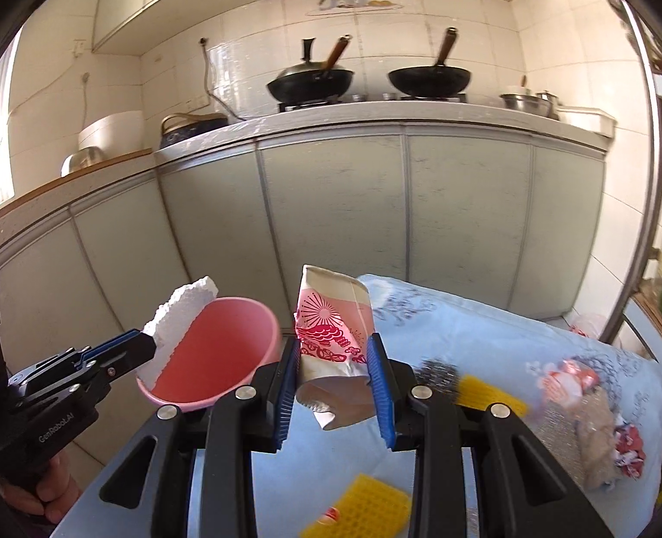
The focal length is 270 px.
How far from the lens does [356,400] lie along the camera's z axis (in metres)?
0.114

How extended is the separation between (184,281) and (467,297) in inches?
40.13

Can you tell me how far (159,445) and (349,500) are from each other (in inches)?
6.84

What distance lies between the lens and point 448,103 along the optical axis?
21.22 inches

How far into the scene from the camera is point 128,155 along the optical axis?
56.8 centimetres

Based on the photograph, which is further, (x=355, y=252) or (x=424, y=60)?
(x=424, y=60)

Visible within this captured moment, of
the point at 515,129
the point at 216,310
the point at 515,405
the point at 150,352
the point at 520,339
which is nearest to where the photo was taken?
the point at 150,352

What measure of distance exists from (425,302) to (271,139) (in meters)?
0.586

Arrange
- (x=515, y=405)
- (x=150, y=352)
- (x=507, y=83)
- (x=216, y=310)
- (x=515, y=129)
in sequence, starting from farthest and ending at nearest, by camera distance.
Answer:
(x=507, y=83) > (x=515, y=129) > (x=216, y=310) > (x=515, y=405) > (x=150, y=352)

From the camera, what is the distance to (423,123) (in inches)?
23.21

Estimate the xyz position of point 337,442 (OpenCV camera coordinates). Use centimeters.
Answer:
(0.6, 16.1, 21.0)

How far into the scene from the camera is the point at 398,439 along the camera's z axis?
0.065 meters

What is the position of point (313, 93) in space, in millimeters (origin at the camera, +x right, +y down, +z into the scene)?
(-62, -601, 767)

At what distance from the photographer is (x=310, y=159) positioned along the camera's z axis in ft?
2.223

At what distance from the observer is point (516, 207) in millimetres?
652

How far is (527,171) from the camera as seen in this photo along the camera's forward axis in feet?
1.946

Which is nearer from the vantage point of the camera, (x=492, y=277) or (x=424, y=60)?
(x=492, y=277)

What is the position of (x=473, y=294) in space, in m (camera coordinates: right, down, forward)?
(0.487, 0.086, 0.819)

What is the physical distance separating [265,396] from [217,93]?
4.905 feet

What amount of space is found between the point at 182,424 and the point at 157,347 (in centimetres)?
11.5

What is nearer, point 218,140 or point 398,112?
point 398,112

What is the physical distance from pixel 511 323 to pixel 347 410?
0.289m

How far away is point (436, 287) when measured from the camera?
2.704 ft
